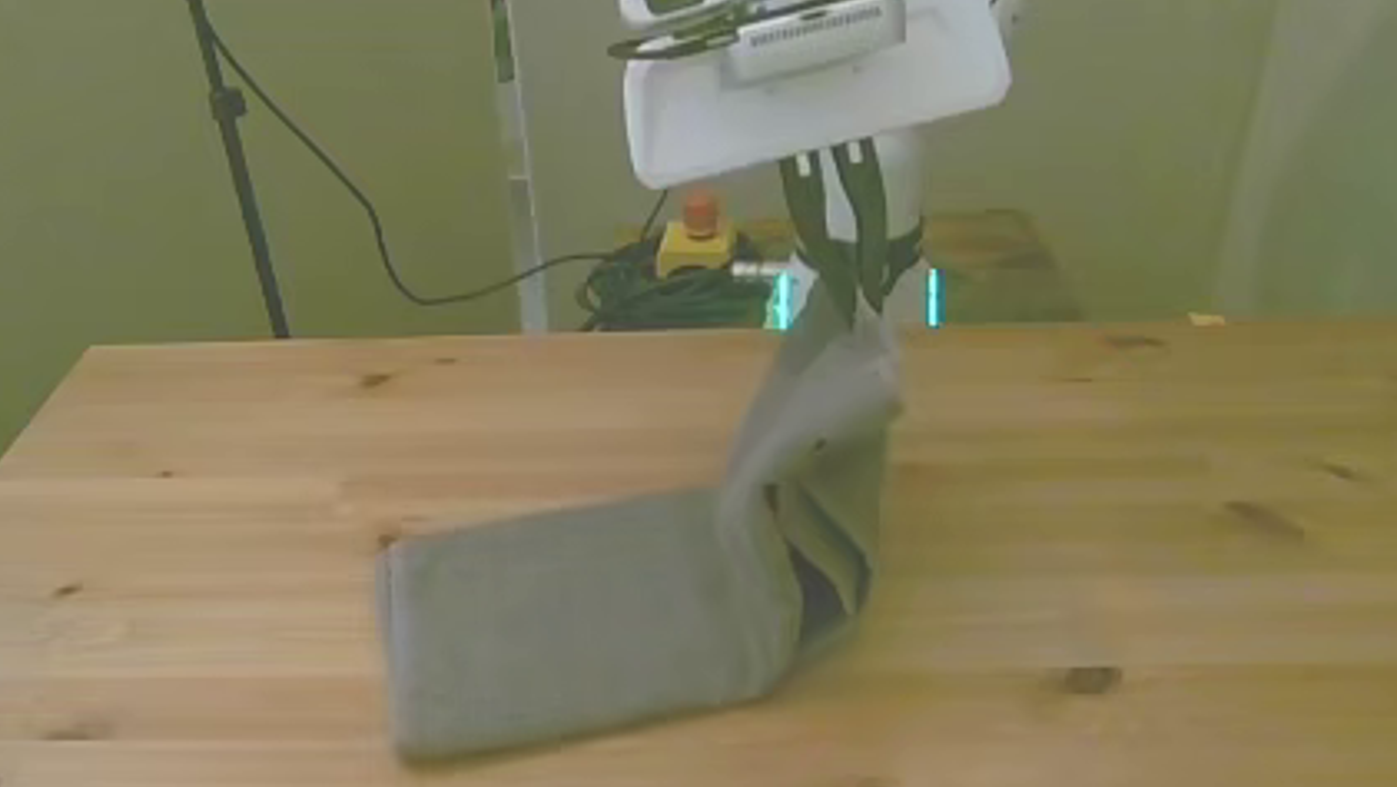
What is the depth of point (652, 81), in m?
0.662
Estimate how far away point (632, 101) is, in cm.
66.3
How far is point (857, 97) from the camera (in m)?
0.669
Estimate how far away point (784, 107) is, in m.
0.670
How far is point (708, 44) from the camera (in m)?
0.654
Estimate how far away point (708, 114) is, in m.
0.670
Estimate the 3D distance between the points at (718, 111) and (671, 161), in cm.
3.4
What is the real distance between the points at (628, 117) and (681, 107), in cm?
2.8
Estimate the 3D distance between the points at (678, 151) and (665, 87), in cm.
3.2
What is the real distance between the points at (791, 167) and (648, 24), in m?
0.104
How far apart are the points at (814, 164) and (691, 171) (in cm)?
6.5
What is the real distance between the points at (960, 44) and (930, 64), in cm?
1.8
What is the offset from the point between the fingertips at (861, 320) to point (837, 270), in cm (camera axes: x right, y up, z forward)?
-1.5, 2.5, -1.8
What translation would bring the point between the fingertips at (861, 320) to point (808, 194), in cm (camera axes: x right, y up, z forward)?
-3.2, 6.4, -2.8
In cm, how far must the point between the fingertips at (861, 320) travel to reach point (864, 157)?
8.8
